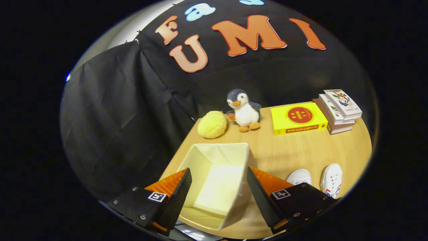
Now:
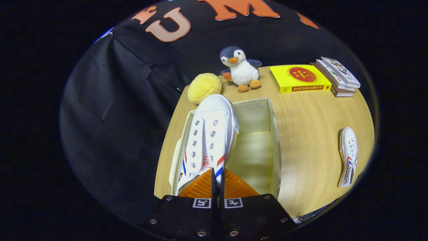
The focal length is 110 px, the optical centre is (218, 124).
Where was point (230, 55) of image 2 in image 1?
[234, 98]
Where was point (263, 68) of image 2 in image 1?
[265, 109]
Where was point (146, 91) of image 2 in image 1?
[164, 115]
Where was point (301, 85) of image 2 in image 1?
[294, 127]
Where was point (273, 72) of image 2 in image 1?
[272, 114]
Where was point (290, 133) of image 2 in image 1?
[272, 171]
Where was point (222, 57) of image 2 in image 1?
[228, 100]
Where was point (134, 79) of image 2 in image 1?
[155, 101]
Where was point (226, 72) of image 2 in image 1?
[231, 113]
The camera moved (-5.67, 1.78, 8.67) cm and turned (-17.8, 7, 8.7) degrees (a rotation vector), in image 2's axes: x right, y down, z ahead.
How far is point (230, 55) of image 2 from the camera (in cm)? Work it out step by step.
Match in image 1: (234, 98)
Lens distortion: too large to triangulate
Estimated depth ≈ 32.0 cm
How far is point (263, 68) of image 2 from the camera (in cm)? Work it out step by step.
Match in image 1: (265, 109)
Lens distortion: too large to triangulate
Estimated depth ≈ 49.0 cm
